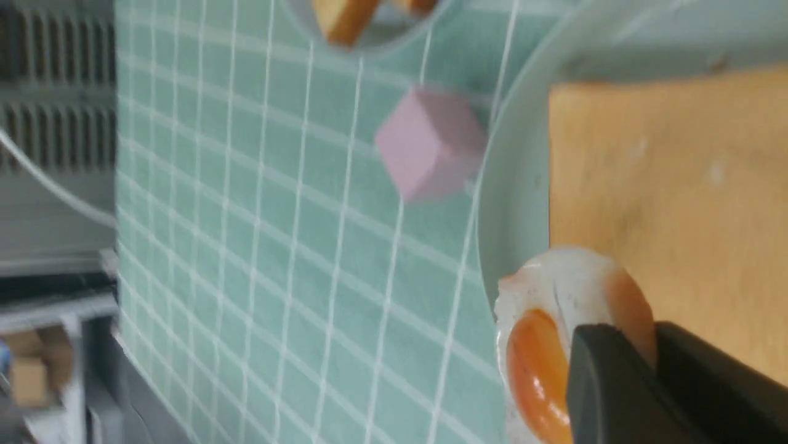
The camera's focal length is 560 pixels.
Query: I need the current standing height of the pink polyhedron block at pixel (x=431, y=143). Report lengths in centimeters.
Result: 3.4
